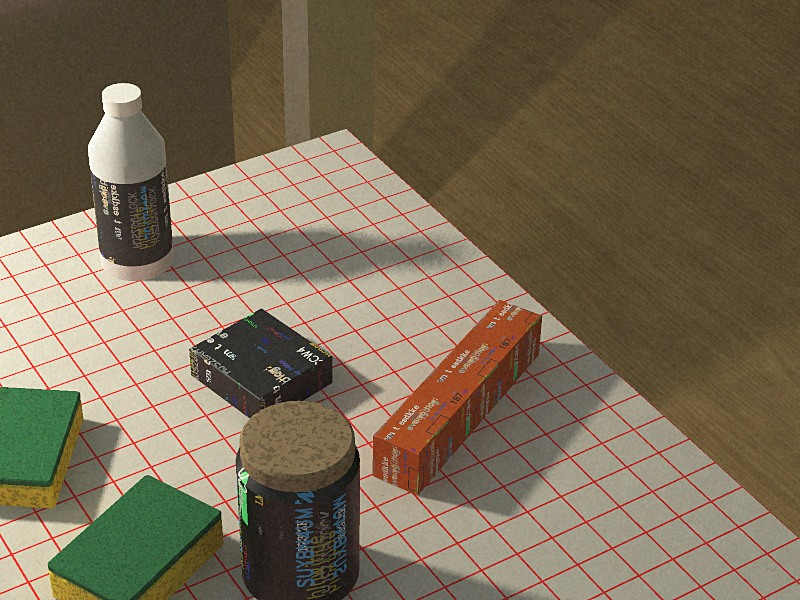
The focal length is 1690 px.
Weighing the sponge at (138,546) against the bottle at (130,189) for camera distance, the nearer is the sponge.
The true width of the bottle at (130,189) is 0.06 m.
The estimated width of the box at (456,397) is 0.05 m.
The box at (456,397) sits 1.22 m from the camera.
